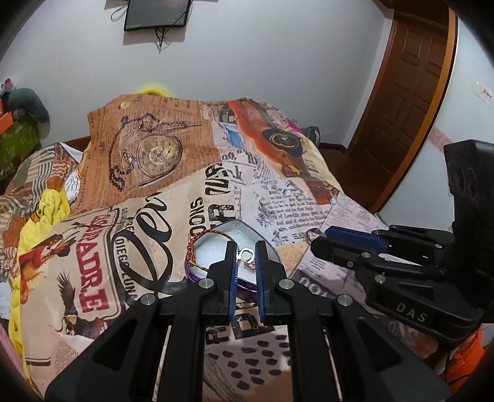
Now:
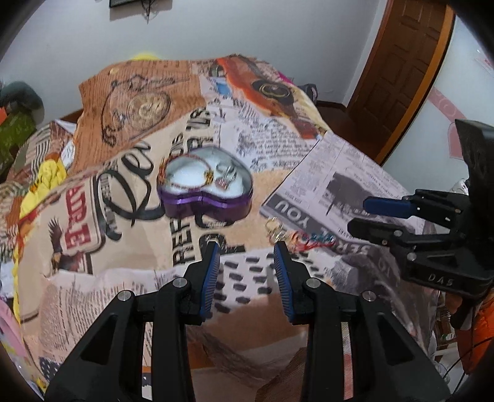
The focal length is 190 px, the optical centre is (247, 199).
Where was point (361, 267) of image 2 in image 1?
hidden
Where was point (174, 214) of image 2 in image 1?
hidden
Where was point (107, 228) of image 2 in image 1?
[127, 295]
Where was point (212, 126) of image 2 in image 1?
[233, 192]
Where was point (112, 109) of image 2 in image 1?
[121, 149]
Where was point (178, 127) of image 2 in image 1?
[194, 185]
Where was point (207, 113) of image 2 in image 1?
[225, 173]
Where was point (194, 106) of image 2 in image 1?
[207, 158]
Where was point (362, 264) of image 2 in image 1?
hidden
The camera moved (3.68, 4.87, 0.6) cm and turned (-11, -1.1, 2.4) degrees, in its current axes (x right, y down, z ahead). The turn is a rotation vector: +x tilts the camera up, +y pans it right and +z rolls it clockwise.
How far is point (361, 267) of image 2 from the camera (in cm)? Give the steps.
Same point in image 1: hidden, so can't triangulate
Depth ≈ 15.5 cm
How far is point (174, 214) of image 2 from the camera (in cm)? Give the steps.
Same point in image 1: hidden, so can't triangulate
Depth ≈ 18.7 cm
